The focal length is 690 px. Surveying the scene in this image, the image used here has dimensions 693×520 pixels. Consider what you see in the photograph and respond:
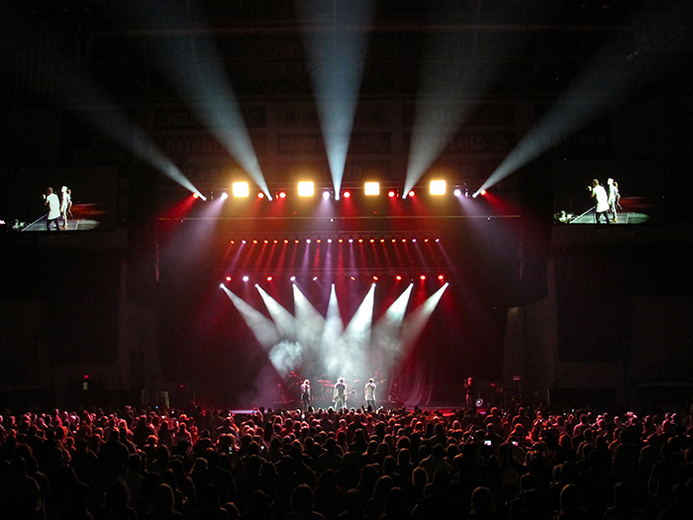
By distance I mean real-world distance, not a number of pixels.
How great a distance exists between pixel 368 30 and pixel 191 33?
183 inches

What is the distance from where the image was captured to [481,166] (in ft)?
70.6

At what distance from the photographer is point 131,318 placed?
83.1 ft

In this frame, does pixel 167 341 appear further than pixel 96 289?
Yes

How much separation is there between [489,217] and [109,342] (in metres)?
13.4

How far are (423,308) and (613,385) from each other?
982 centimetres

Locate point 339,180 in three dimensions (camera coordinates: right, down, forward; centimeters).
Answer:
(-23, -243, 2126)

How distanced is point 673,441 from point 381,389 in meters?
22.8

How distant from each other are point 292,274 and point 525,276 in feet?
35.0

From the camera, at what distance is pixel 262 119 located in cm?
2204

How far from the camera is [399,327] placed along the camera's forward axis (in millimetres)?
31674

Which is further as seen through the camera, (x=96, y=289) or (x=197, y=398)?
(x=197, y=398)

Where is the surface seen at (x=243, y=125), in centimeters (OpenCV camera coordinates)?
(-328, -426, 2191)

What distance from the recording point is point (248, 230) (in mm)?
22665

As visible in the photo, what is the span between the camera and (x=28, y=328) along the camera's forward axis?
24.9 meters

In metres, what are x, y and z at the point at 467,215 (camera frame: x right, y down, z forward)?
(3.89, -1.43, 22.23)

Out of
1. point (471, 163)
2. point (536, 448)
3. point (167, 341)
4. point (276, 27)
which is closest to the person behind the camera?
point (536, 448)

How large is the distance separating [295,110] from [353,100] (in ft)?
6.34

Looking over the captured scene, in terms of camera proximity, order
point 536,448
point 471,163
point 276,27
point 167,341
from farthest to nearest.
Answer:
point 167,341
point 471,163
point 276,27
point 536,448

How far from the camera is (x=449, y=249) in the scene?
23.8 metres

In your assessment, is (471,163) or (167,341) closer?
(471,163)

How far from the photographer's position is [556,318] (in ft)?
76.1

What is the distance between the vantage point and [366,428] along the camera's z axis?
13.5m
